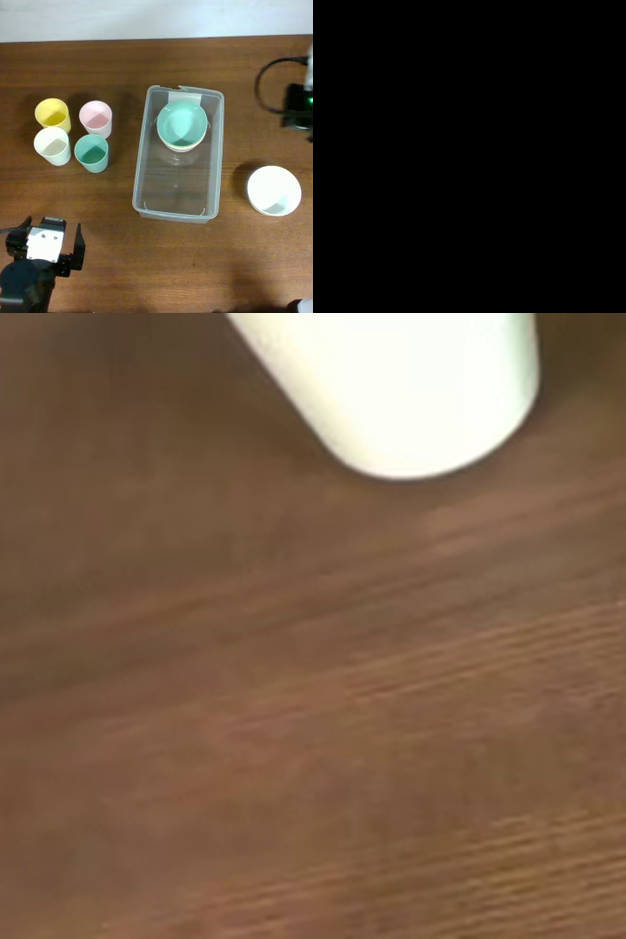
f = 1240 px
The distance from the camera to the spot at 142,599 is 311mm.
Behind the spot at 422,891, at a greater camera distance, sits the spot at 165,549, by 79mm.
The distance of the spot at 271,478 from the spot at 442,564 is about 59mm.
